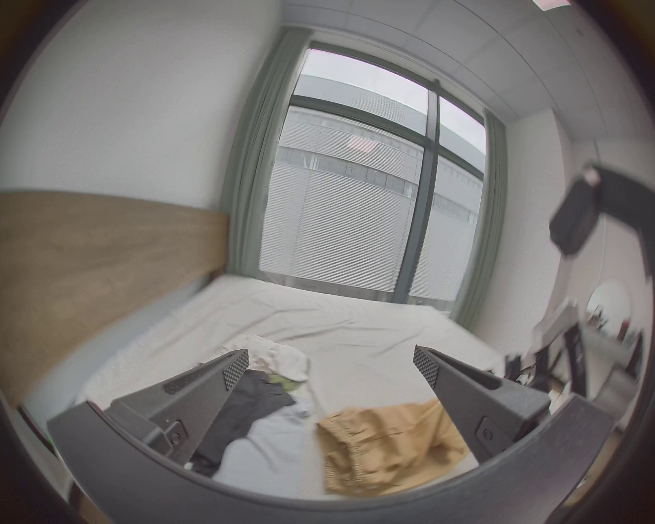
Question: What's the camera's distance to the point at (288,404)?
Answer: 395 mm

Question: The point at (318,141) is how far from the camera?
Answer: 1357 mm

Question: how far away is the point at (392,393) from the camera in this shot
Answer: 520 mm

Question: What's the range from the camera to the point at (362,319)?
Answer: 1096 mm

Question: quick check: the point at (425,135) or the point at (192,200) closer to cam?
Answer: the point at (192,200)

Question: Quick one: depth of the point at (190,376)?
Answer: 48 mm

